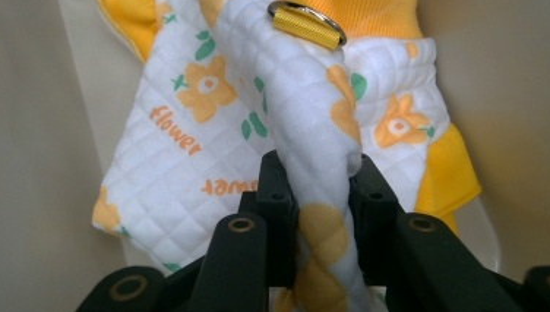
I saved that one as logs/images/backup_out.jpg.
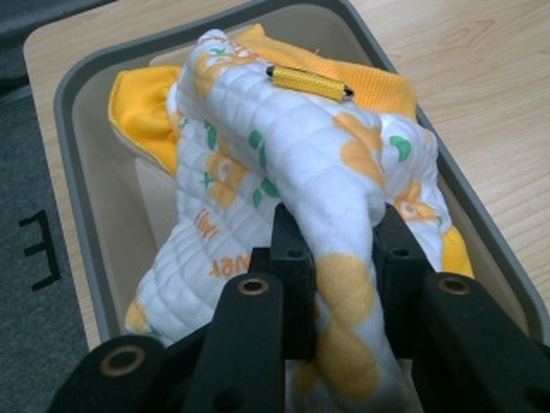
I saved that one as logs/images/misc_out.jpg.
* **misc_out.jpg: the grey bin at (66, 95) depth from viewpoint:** 23.2 cm
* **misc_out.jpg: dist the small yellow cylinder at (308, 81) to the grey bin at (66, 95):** 18.2 cm
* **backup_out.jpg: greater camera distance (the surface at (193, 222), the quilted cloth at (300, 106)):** the surface at (193, 222)
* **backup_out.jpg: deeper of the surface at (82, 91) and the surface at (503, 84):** the surface at (82, 91)
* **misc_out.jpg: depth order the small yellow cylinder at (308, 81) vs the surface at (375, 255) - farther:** the small yellow cylinder at (308, 81)
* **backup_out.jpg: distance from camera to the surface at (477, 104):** 13.3 cm
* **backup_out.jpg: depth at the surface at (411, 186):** 11.9 cm
